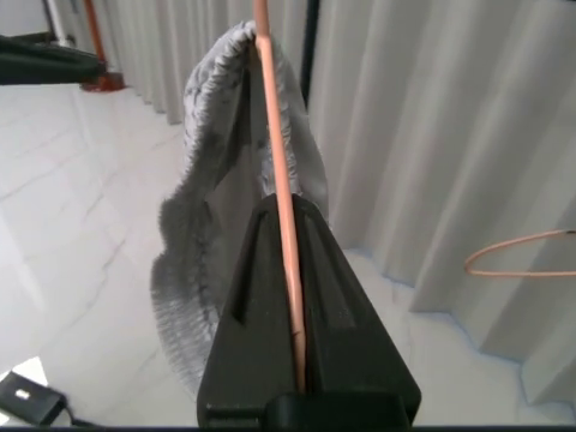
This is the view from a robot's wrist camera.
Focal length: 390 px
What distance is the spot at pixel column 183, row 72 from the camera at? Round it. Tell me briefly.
Estimated at 2.1 m.
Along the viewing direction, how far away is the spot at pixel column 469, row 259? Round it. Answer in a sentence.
The camera is 1.3 m from the spot at pixel column 469, row 259.
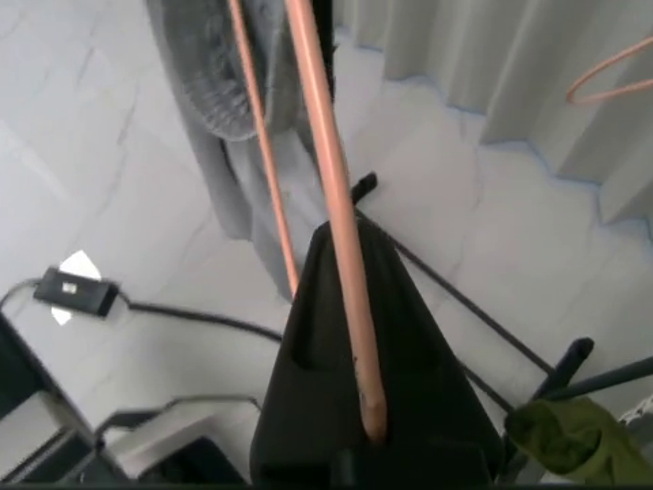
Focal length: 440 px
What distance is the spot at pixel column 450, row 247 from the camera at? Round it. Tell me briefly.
Estimated at 1.2 m.
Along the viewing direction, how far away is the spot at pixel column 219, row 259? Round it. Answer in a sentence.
The camera is 1.2 m from the spot at pixel column 219, row 259.
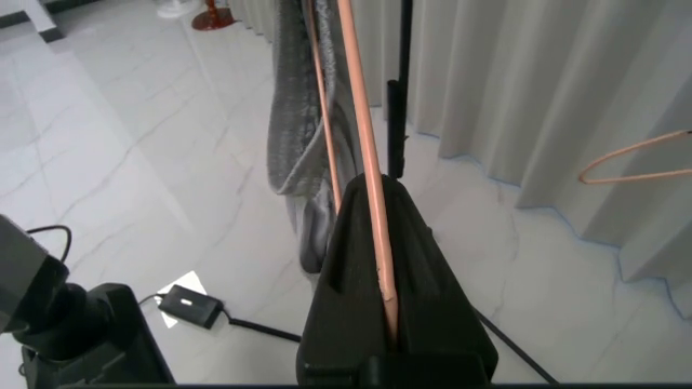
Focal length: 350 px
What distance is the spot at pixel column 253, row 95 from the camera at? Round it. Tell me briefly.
Estimated at 2.1 m.
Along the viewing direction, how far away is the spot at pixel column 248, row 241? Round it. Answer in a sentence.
The camera is 1.4 m from the spot at pixel column 248, row 241.
